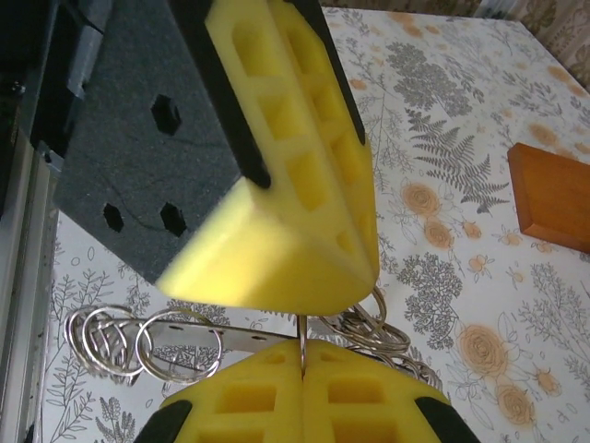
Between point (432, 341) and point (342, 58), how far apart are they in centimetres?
36.1

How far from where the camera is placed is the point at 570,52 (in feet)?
1.916

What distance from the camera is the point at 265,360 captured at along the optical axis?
7.9 cm

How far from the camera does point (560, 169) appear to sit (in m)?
0.402

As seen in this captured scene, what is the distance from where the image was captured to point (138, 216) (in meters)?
0.065

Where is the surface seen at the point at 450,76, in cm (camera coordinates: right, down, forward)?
(21.2, -20.1, 49.7)

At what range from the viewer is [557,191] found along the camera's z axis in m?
0.381

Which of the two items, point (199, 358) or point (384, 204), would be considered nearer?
point (199, 358)

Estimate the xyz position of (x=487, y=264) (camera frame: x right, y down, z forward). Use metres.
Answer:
(0.176, 0.040, 0.332)

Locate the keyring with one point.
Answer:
(373, 323)

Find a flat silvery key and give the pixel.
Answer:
[235, 334]

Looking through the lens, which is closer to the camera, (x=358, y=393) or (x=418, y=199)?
(x=358, y=393)

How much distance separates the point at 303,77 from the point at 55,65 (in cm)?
4.7

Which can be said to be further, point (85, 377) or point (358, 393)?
point (85, 377)

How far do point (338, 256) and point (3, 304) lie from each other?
0.902ft

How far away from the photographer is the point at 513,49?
22.81 inches

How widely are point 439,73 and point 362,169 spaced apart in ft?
1.608

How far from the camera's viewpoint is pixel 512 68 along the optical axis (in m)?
0.544

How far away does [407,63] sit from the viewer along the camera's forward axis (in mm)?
493
